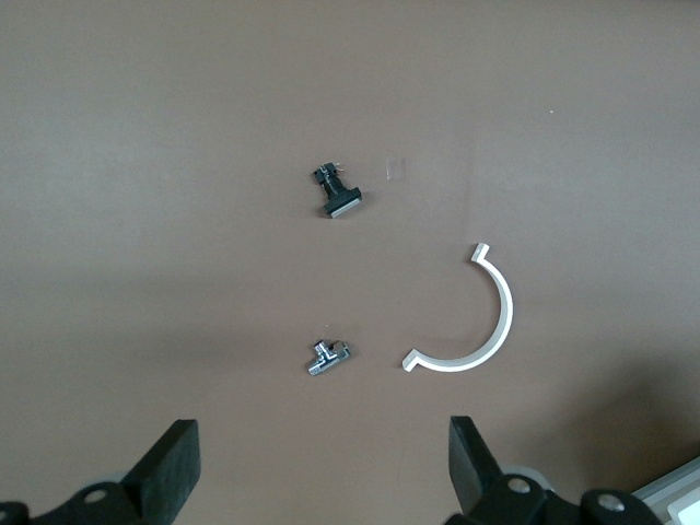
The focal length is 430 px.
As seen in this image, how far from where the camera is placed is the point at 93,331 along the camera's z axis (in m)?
0.556

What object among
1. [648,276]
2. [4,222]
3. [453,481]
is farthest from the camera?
[648,276]

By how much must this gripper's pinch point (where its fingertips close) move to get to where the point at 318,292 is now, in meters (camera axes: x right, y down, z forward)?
(-0.035, -0.029, 0.396)

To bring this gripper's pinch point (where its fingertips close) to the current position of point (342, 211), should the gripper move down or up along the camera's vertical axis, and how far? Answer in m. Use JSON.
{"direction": "up", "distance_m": 0.132}

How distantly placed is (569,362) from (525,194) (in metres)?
0.241

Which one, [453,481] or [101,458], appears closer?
[453,481]

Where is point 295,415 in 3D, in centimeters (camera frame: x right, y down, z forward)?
(-7.9, 20.2, 57.8)

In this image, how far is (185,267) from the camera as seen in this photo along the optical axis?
55.1 cm

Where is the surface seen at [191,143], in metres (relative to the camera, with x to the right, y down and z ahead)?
(-0.204, -0.156, 0.534)

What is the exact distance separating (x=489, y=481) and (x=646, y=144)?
23.78 inches

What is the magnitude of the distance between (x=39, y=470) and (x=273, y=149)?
538 millimetres

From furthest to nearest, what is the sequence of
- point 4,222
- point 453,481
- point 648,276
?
1. point 648,276
2. point 4,222
3. point 453,481

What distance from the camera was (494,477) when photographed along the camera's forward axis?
0.113 m

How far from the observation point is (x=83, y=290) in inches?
21.63

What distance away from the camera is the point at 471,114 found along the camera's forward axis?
0.541m

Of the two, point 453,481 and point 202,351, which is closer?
point 453,481

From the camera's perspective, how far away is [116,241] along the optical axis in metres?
0.544

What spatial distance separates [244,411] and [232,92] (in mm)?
418

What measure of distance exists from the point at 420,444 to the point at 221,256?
0.374 m

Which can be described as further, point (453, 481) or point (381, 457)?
point (381, 457)

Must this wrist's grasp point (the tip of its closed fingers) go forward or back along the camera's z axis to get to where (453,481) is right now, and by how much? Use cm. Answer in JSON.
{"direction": "back", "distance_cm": 2.0}

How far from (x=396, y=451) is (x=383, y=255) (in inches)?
10.82

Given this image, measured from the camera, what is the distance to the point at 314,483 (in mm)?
590

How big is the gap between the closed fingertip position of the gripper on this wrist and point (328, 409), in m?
0.435

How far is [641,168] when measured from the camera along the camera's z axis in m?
0.557

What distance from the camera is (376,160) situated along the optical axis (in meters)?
0.543

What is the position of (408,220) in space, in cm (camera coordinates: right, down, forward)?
(7.2, -6.1, 55.3)
